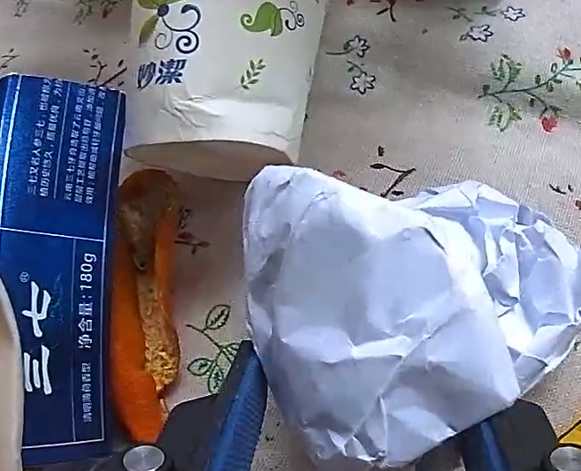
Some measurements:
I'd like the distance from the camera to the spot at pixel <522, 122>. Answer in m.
0.170 meters
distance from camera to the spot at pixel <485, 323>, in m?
0.088 meters
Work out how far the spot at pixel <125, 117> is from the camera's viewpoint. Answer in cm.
15.7 centimeters
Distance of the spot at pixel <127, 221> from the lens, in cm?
18.0 centimeters
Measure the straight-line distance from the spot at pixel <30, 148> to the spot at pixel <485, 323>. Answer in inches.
4.8 inches
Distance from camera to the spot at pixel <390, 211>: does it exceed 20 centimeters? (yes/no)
No
